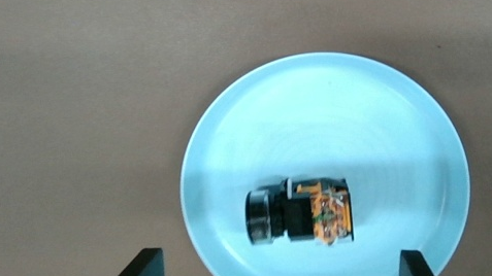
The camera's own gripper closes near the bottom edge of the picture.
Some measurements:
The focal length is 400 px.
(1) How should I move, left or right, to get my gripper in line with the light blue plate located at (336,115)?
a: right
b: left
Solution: a: right
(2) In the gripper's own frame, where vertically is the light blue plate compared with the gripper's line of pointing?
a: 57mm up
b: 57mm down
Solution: a: 57mm up
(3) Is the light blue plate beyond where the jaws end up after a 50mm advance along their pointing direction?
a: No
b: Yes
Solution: b: Yes
